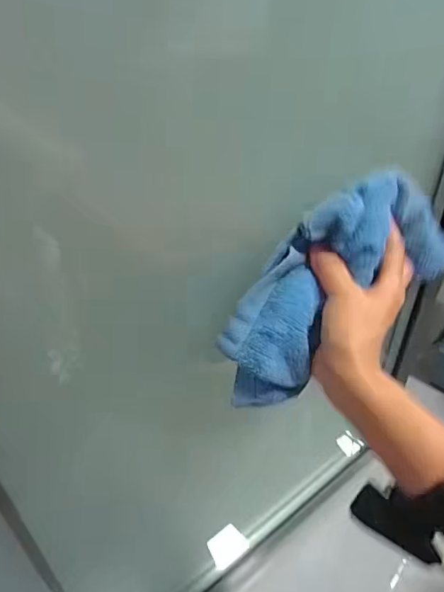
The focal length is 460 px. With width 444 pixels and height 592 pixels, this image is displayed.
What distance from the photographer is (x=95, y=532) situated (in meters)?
0.548

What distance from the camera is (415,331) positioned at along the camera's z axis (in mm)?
1051

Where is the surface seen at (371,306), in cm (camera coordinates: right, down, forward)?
(10.9, 0.8, 34.0)

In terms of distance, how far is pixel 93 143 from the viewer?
22.82 inches

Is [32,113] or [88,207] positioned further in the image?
[88,207]

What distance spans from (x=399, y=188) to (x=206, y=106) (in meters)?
0.315

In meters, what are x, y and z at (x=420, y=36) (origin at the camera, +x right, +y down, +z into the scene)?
(0.206, -0.267, 0.501)

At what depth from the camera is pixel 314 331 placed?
1.162 feet

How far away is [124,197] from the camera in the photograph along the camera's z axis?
0.609 meters

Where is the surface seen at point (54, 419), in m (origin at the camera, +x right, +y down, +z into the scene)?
(-0.204, 0.152, 0.556)

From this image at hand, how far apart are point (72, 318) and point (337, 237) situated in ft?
1.204

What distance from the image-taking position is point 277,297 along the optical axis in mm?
354

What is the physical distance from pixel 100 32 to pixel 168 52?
0.264 ft

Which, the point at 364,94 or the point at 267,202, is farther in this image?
the point at 267,202

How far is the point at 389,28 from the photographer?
20.43 inches

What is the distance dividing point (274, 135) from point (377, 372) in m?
0.384

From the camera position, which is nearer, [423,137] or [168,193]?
[423,137]

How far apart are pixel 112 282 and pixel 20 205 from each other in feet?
0.472

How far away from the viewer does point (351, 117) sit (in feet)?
1.854

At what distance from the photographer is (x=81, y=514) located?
1.791ft

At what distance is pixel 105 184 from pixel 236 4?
0.260 metres
